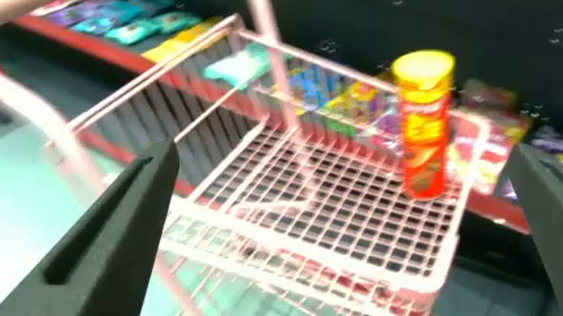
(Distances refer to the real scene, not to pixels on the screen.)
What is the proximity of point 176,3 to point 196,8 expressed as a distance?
82mm

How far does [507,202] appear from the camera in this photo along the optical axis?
0.728 meters

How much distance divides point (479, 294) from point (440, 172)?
2.018ft

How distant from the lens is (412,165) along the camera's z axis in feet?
1.921

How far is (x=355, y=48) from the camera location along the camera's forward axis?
109.3 centimetres

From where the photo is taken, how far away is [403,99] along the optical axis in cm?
52.9

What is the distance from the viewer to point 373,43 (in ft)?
3.452

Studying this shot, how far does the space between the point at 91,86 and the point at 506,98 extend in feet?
5.505

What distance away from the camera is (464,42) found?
91.5 cm

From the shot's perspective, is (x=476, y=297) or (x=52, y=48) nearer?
(x=476, y=297)

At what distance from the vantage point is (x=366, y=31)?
1.046 m

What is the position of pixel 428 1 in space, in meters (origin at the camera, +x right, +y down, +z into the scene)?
(0.325, -0.341, 0.913)

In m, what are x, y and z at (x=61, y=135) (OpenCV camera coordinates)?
(-0.228, -0.022, 0.461)

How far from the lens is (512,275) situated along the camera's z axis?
1016 mm

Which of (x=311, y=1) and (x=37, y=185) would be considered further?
(x=37, y=185)

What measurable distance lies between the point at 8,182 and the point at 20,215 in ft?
0.660

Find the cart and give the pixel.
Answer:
(288, 215)

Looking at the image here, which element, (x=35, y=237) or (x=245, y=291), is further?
(x=35, y=237)
